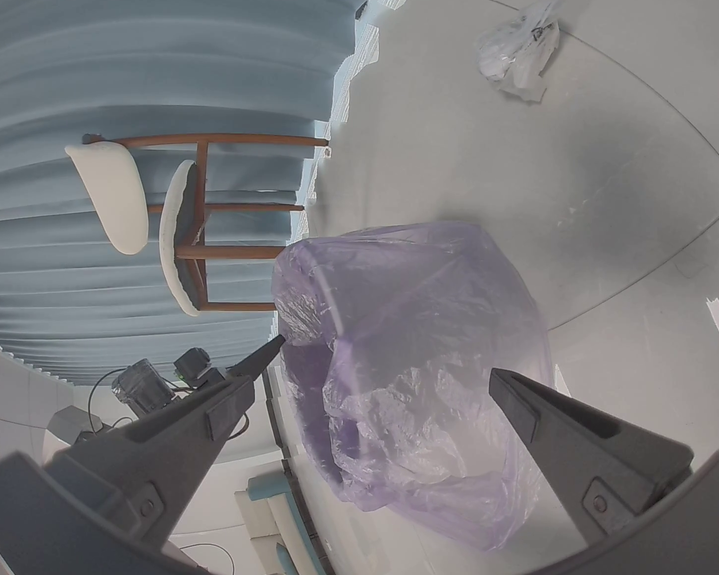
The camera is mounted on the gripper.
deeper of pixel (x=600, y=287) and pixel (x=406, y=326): Pixel (x=600, y=287)
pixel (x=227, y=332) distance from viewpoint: 197.8cm
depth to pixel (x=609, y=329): 18.7cm
